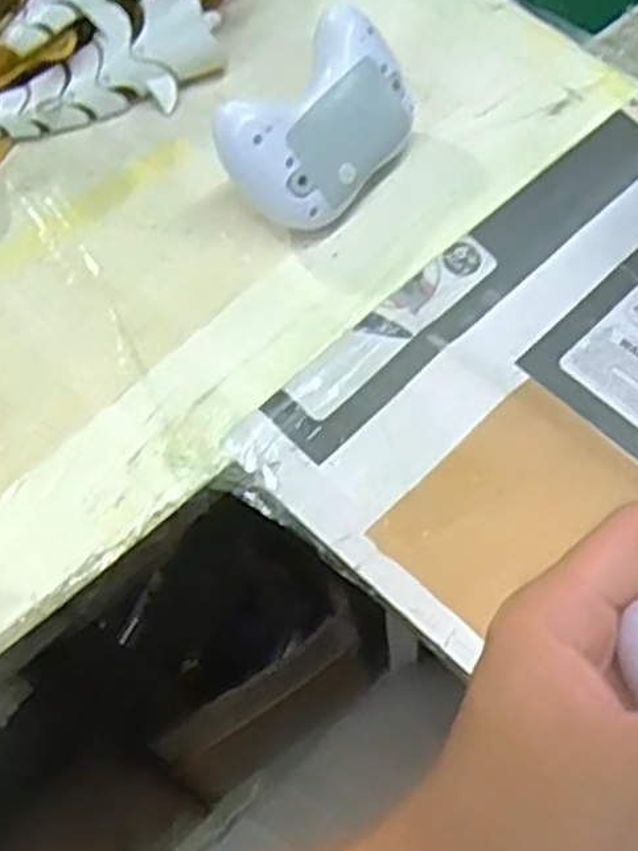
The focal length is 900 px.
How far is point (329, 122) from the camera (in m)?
0.44
